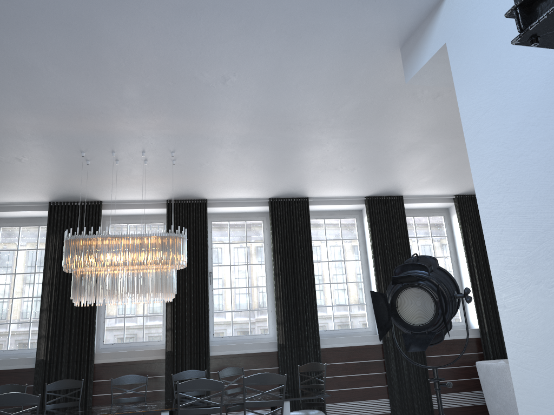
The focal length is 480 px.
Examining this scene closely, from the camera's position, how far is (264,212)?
768 centimetres

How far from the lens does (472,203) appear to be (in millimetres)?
7809

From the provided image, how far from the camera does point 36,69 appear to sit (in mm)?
3661

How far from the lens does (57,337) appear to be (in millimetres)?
6305

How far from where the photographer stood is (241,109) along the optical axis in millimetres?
4493

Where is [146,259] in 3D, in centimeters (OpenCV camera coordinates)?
(-134, 73, 492)

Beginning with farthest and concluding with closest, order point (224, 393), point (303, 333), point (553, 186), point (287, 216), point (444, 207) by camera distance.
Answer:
point (444, 207) → point (287, 216) → point (303, 333) → point (224, 393) → point (553, 186)

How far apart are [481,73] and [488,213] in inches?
32.0

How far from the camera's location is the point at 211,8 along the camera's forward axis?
10.2ft

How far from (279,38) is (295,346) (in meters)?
4.66

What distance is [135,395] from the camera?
6307 millimetres

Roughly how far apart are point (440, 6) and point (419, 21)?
0.72 ft

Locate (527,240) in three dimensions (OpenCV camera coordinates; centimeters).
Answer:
(126, 26, 241)

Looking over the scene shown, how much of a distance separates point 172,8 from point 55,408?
4206mm

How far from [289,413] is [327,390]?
234 cm

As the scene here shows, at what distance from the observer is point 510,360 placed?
2509 millimetres

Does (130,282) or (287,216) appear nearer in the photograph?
(130,282)

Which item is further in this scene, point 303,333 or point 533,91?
point 303,333

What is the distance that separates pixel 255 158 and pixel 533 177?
3.67 m

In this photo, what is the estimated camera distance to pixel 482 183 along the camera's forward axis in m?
2.75

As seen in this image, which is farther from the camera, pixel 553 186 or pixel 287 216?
pixel 287 216

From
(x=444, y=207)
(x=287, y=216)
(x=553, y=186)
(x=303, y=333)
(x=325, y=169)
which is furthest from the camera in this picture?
(x=444, y=207)

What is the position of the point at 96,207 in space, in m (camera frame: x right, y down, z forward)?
(-2.63, 0.28, 6.96)
